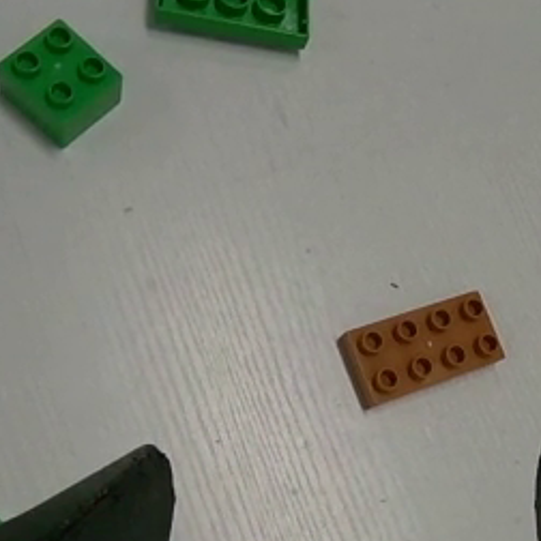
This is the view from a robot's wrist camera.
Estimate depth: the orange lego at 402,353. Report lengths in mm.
340
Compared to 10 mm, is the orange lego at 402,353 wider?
yes
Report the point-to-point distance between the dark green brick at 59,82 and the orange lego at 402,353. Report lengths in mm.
163
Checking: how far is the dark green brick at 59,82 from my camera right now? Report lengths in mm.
303
